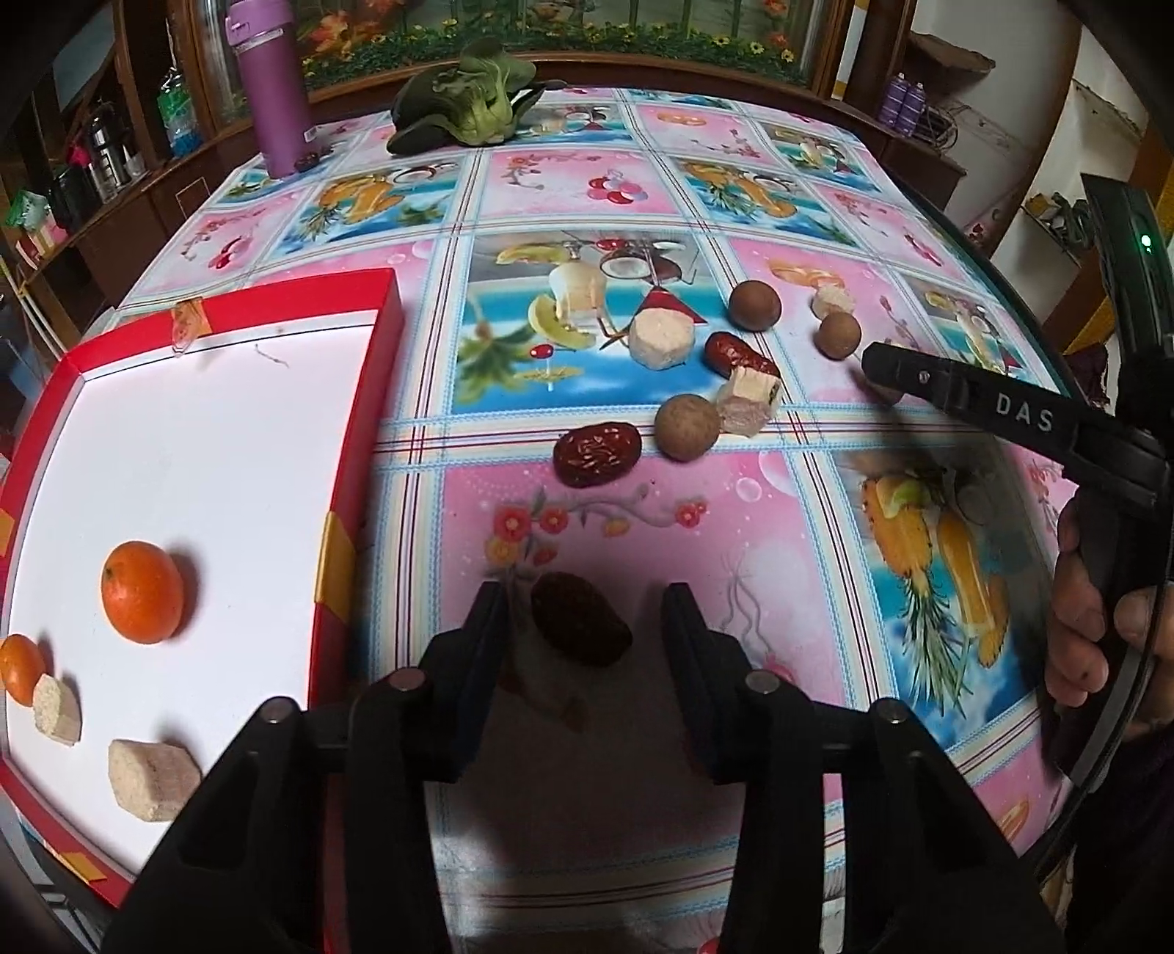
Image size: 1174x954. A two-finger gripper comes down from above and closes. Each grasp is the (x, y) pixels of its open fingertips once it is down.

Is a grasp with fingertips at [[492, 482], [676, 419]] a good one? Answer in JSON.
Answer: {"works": false, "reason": "blocked"}

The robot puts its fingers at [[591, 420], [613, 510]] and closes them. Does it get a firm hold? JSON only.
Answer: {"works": true}

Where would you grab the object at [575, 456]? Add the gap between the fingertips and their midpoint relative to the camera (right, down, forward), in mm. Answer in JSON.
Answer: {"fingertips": [[592, 418], [604, 519]], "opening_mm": 37, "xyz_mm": [5, -6, 141]}

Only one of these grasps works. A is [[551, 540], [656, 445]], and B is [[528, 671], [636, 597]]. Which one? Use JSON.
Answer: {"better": "B", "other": "misses"}

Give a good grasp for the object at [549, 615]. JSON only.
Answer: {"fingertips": [[522, 674], [626, 578]]}

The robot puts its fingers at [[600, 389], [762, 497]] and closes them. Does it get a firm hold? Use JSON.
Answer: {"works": true}

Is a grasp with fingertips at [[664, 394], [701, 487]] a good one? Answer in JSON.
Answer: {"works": true}

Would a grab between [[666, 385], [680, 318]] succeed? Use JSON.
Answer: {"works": true}

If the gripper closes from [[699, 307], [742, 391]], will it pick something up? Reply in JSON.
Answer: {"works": false, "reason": "misses"}

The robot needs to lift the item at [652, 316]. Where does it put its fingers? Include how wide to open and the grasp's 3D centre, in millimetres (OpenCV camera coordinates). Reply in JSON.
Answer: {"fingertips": [[583, 360], [718, 322]], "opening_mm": 65, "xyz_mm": [29, -58, 171]}

